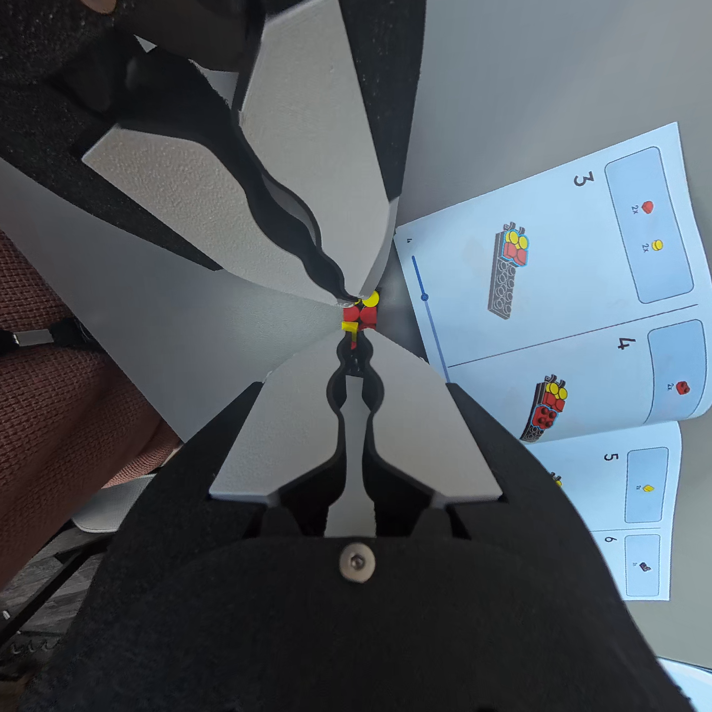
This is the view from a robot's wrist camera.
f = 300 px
Does pixel x=608, y=439 appear deeper in the image than pixel x=635, y=212?
Answer: Yes
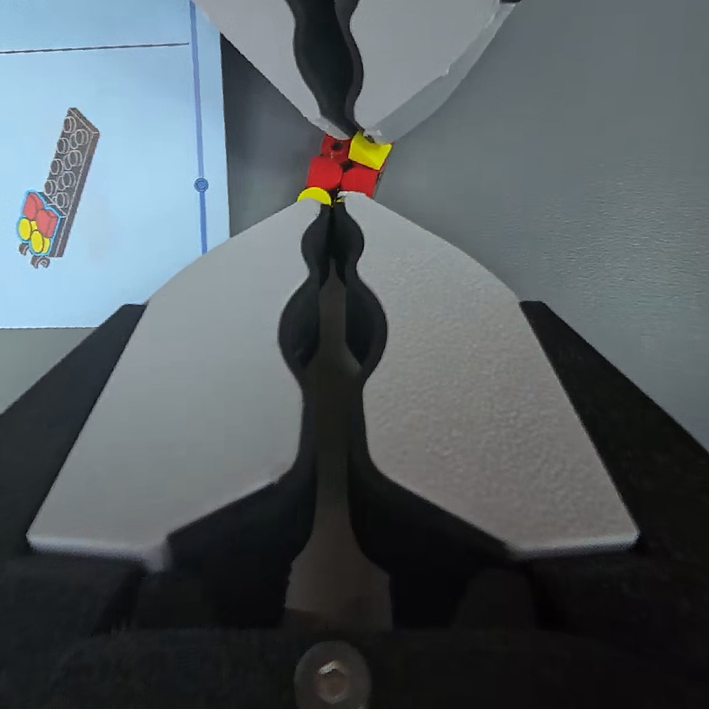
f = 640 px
Does pixel x=141, y=163 appear deeper in the image than pixel x=271, y=375?
Answer: Yes
